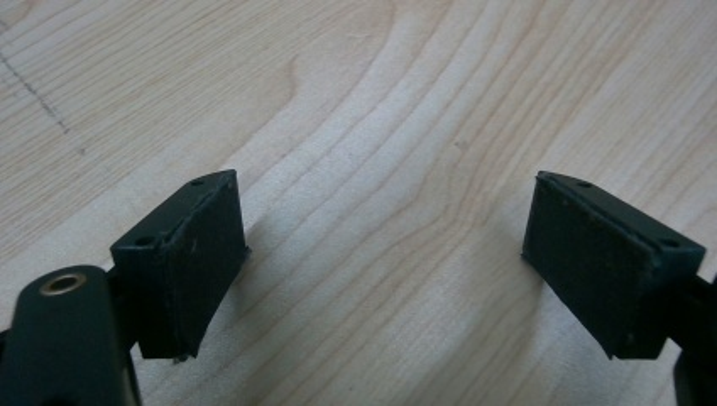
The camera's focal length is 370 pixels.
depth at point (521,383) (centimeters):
9
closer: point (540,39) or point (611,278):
point (611,278)
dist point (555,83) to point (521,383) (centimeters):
10
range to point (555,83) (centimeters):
13
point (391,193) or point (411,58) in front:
point (391,193)
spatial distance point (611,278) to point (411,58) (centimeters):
10
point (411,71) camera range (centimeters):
13
